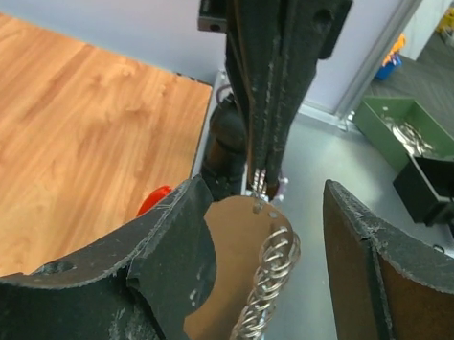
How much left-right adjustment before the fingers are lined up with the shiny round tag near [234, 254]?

1.3 centimetres to the left

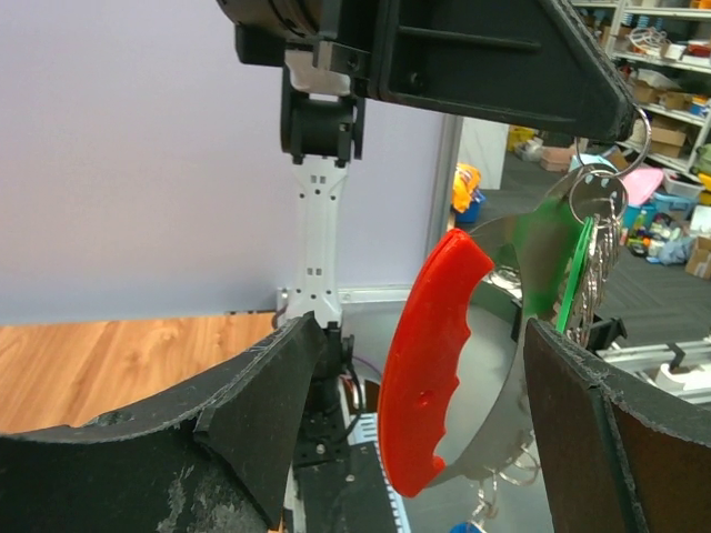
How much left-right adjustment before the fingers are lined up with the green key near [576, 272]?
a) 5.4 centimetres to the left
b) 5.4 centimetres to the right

b

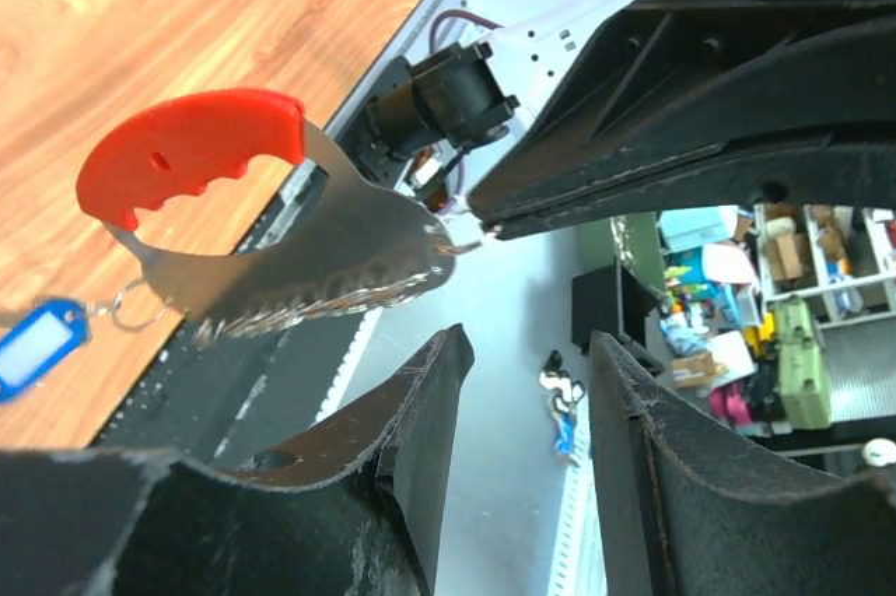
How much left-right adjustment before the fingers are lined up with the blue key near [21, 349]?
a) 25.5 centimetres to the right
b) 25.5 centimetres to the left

b

